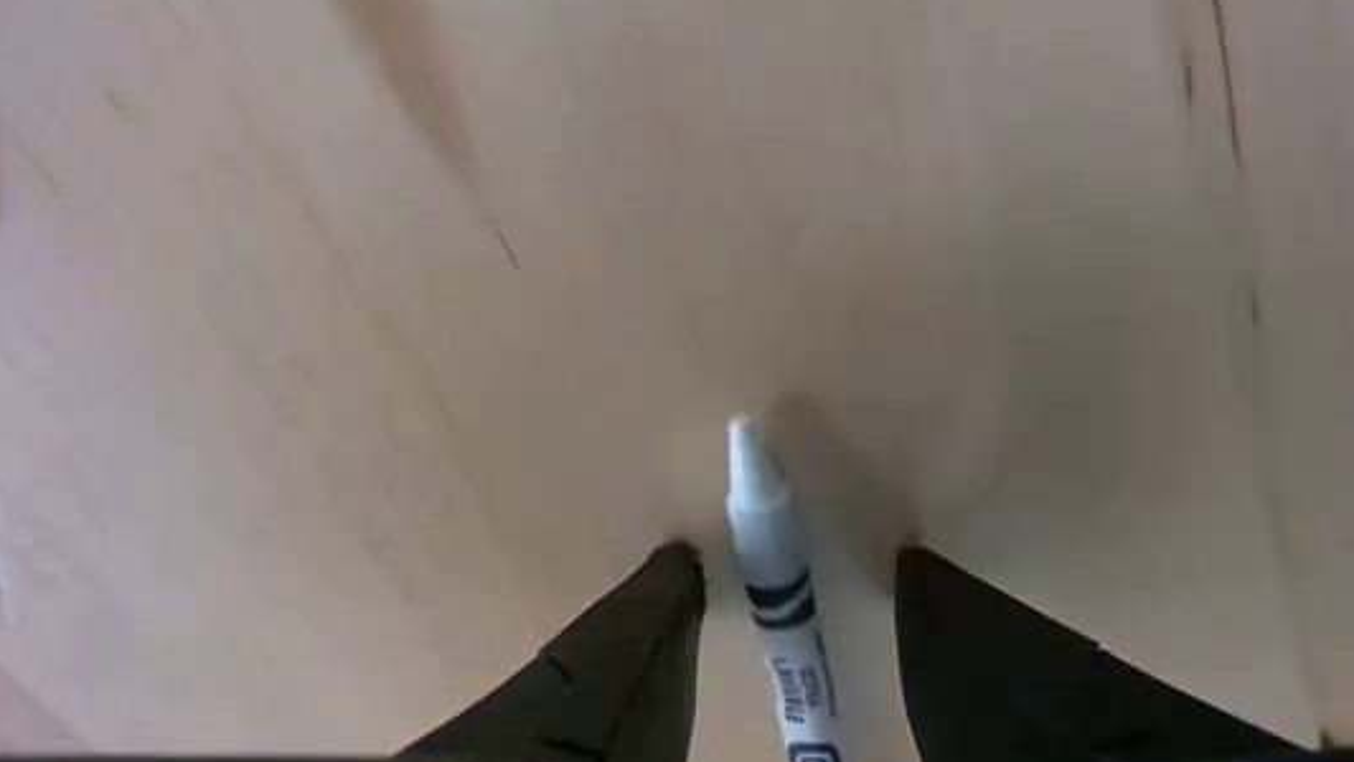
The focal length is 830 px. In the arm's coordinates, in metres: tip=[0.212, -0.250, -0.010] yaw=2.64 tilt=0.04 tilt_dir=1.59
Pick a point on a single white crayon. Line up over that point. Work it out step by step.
Single white crayon: at (783, 651)
Spot straight below the gripper: (805, 591)
Error right in the picture ≈ -0.003 m
Error up in the picture ≈ -0.005 m
Picture right, in the arm's axes = (cos(yaw), sin(yaw)) = (cos(2.64), sin(2.64)) = (-0.877, 0.481)
Picture up, in the arm's axes = (-sin(yaw), cos(yaw)) = (-0.481, -0.877)
Move = error right × picture right + error up × picture up = -0.003 × (-0.877, 0.481) + (-0.005) × (-0.481, -0.877) = (0.005, 0.003) m
Goal = tip + move = (0.212, -0.250) + (0.005, 0.003) = (0.217, -0.247) m
Distance to move = √(0.005² + 0.003²) = 0.006 m
Lined up before moving (within 0.02 m)? 0.006 < 0.02, so yes
